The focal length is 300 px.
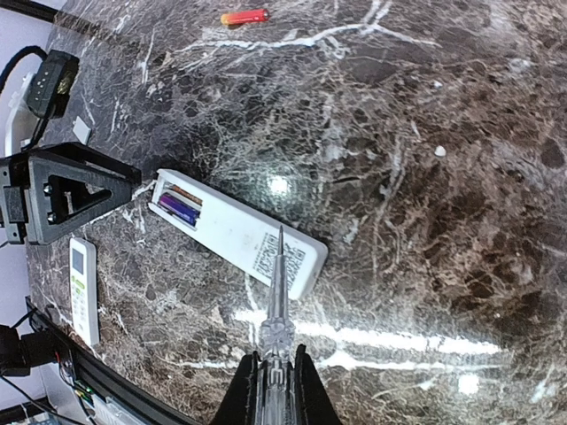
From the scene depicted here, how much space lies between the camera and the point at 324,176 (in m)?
0.185

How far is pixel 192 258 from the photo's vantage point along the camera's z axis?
240 millimetres

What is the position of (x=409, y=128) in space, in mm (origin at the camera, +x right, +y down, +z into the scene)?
(78, -48, 158)

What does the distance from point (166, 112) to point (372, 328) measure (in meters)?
0.246

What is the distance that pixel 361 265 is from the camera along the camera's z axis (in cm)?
17.3

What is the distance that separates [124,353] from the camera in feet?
0.992

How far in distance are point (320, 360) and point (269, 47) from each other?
0.741 feet

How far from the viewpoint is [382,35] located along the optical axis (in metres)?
0.163

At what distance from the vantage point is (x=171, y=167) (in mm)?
253

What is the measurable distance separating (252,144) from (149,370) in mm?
258

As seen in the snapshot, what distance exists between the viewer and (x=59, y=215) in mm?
186

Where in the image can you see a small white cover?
[81, 130]

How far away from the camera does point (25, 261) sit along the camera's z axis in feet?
1.776

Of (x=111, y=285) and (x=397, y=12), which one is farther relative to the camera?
(x=111, y=285)

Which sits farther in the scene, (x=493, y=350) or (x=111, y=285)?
(x=111, y=285)

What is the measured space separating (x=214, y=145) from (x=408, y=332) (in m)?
0.189

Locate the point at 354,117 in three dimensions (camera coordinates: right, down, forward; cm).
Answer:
(4.9, -5.8, 17.5)

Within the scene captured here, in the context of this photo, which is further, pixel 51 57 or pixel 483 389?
pixel 51 57
